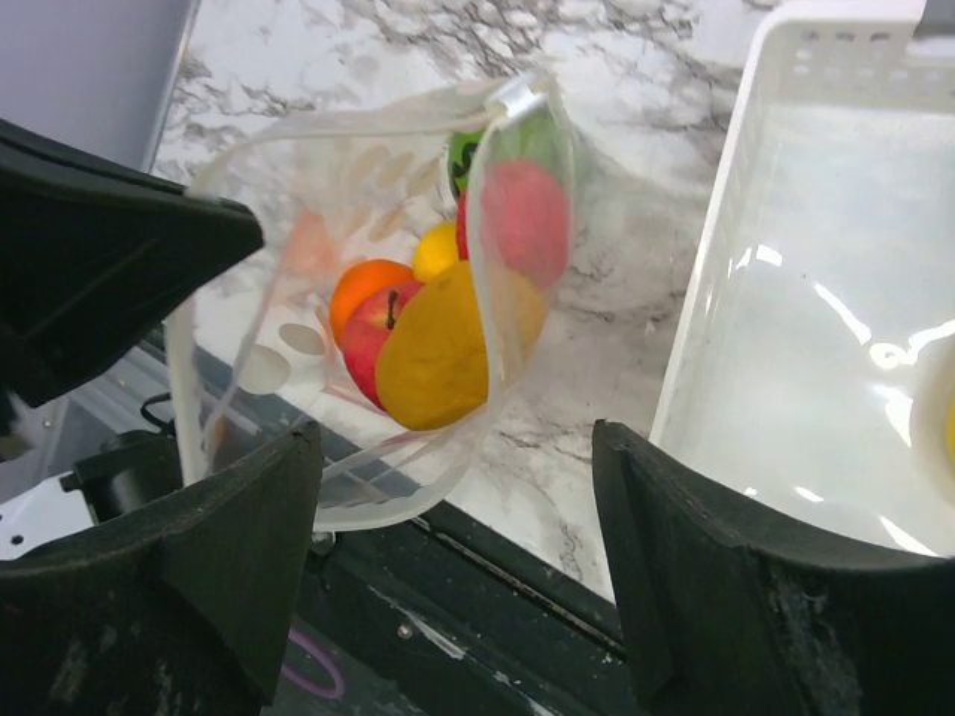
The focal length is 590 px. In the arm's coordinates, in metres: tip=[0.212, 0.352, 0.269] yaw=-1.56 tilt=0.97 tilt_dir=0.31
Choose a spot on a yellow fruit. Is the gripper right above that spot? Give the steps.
Yellow fruit: at (436, 252)
Spot straight below the gripper: (631, 401)
Error right in the picture ≈ -0.098 m
Error up in the picture ≈ 0.093 m
Picture right, in the arm's axes = (cos(yaw), sin(yaw)) = (cos(-1.56), sin(-1.56)) = (0.011, -1.000)
Picture up, in the arm's axes = (-sin(yaw), cos(yaw)) = (1.000, 0.011)
Move = error right × picture right + error up × picture up = -0.098 × (0.011, -1.000) + 0.093 × (1.000, 0.011) = (0.092, 0.099) m
Target = tip + move = (0.212, 0.352) + (0.092, 0.099) = (0.304, 0.451) m
Length of the move = √(0.092² + 0.099²) = 0.135 m
Lined up (within 0.02 m)? 0.135 ≥ 0.02, so no
